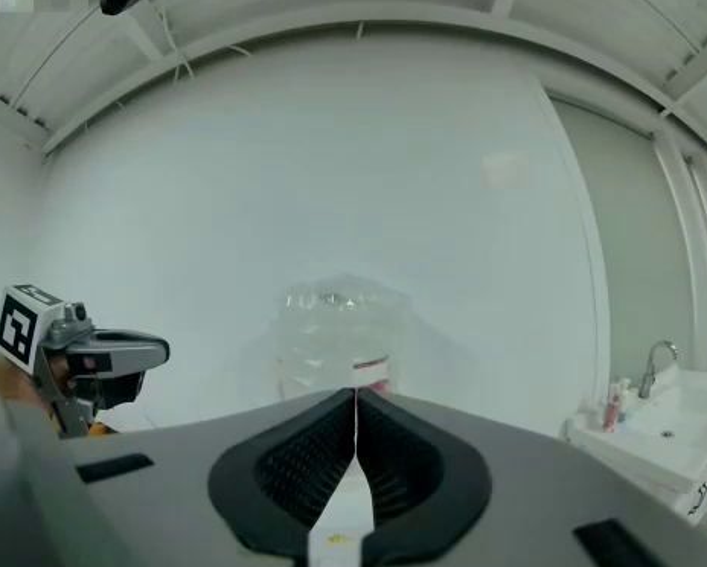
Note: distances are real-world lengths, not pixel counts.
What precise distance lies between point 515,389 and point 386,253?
0.60 m

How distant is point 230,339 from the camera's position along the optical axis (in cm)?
69.1

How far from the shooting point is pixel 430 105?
0.77 m

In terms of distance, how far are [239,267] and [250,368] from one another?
0.33 meters

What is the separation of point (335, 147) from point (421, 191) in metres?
0.35

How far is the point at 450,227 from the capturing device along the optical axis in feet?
2.27

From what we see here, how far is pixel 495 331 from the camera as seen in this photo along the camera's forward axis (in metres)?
0.64

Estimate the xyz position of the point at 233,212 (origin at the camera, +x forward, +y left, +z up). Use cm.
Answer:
(75.9, 43.0, 25.4)

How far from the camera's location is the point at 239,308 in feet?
2.31

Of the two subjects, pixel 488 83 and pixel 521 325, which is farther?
pixel 488 83

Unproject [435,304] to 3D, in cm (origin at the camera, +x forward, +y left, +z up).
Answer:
(66.3, -24.4, -6.2)

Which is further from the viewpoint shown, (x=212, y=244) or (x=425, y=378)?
(x=212, y=244)

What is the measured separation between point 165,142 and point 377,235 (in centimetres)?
117.4

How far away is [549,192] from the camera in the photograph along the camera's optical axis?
0.68 metres

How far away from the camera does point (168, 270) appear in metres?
0.75

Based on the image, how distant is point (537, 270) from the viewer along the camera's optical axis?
0.65 m

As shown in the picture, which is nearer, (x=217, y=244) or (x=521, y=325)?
(x=521, y=325)
